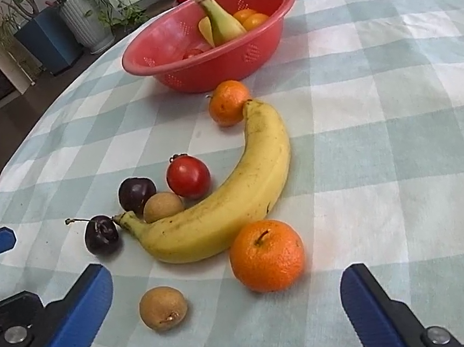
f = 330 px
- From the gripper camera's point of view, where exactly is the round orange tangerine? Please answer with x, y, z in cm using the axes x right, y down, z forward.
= 2.1, 3.7, 15.5
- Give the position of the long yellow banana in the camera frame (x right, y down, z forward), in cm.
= 0.6, 0.8, 19.1
